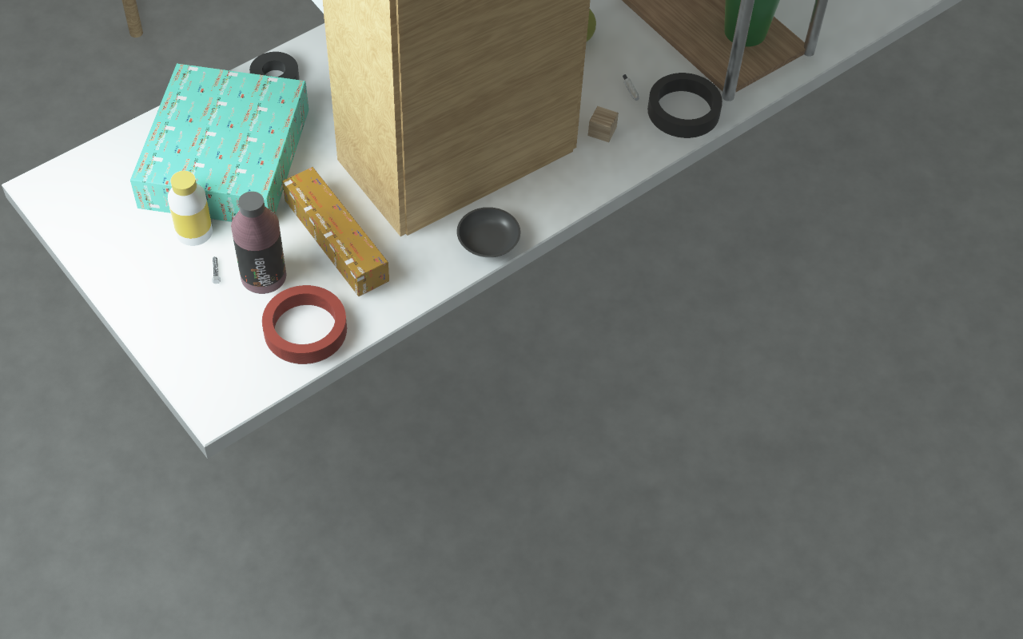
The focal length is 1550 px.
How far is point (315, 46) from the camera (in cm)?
218.6
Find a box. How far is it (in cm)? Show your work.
Location: (221, 138)
Edge pixels: (148, 134), (293, 155)
Apparent size = √((293 − 148)² + (155 − 134)²) = 147 px
Actual size ≈ 18.8 cm
Depth = focal length × actual size / apparent size = 1550 × 18.8 / 147 = 198.2 cm
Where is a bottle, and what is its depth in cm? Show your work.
Location: (258, 245)
Edge pixels: (234, 246), (280, 238)
Apparent size = √((280 − 234)² + (246 − 238)²) = 47 px
Actual size ≈ 5.6 cm
Depth = focal length × actual size / apparent size = 1550 × 5.6 / 47 = 184.7 cm
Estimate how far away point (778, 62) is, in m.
2.18
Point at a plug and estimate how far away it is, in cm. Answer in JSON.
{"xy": [630, 88], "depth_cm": 214.3}
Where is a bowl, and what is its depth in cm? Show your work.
Location: (488, 232)
Edge pixels: (456, 232), (519, 232)
Apparent size = 519 − 456 = 63 px
Actual size ≈ 8.1 cm
Depth = focal length × actual size / apparent size = 1550 × 8.1 / 63 = 199.3 cm
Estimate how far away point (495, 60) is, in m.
1.84
